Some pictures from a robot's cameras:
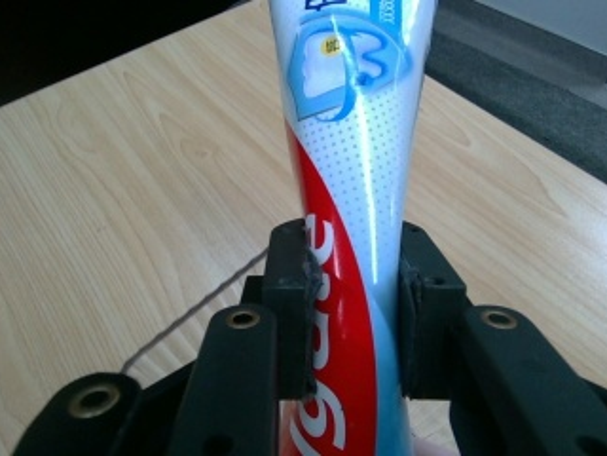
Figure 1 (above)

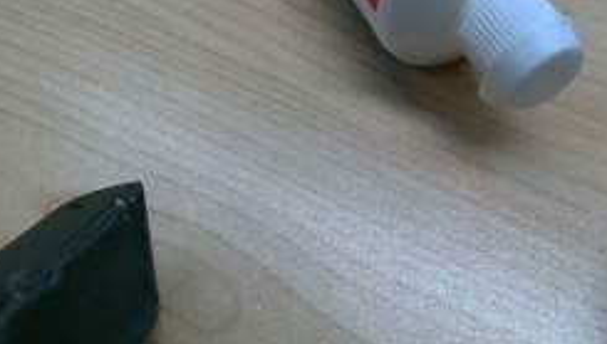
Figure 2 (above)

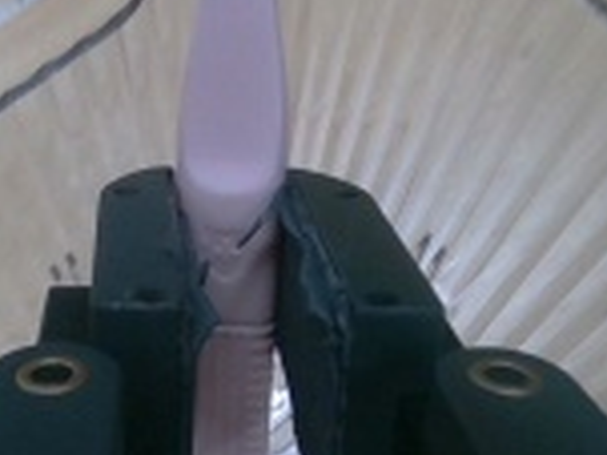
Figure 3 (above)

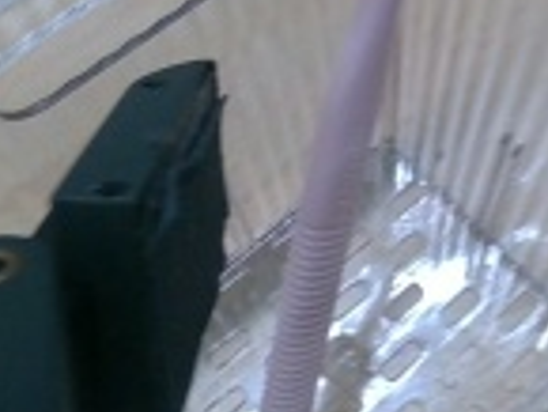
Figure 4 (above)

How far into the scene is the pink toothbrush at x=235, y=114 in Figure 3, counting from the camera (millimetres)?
94
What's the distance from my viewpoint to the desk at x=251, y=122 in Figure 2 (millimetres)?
118
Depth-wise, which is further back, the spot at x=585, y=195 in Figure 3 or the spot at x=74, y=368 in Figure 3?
spot at x=585, y=195 in Figure 3
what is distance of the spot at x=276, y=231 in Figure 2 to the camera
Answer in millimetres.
106
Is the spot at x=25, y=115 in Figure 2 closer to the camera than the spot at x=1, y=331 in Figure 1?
Yes
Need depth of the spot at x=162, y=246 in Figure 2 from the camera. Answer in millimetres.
108
